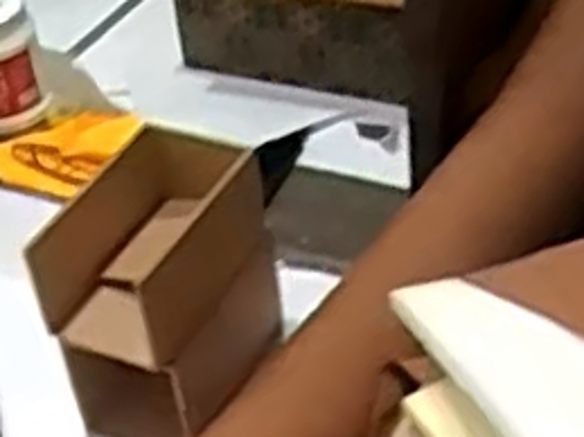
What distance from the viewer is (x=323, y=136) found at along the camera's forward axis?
4.712ft

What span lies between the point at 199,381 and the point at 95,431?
0.112 metres

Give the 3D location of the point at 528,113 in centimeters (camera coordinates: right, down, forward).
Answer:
(22.7, -10.0, 122.8)

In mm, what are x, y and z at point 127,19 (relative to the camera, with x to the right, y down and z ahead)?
(-212, -257, 1645)

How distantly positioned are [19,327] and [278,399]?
324mm

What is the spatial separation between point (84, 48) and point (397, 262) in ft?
2.332

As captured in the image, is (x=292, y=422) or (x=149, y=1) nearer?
(x=292, y=422)

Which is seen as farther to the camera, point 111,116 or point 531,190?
point 111,116

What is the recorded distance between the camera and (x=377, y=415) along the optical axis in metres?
0.963

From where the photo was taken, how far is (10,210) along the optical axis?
53.08 inches

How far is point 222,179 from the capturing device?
40.35 inches

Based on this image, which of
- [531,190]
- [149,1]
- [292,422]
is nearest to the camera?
[292,422]

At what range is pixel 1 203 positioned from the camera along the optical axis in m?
1.358

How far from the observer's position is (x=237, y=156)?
3.370 ft

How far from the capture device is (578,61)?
4.232ft

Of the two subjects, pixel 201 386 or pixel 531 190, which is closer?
pixel 201 386

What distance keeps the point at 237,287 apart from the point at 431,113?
0.301 metres

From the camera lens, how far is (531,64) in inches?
50.32

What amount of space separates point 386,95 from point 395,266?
1.576 ft

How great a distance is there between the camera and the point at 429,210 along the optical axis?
1109 mm

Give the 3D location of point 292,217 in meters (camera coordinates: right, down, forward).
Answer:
(0.000, -0.001, 1.305)

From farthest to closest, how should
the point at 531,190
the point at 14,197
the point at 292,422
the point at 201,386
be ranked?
the point at 14,197
the point at 531,190
the point at 201,386
the point at 292,422

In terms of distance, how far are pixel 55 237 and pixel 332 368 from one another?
0.239 meters
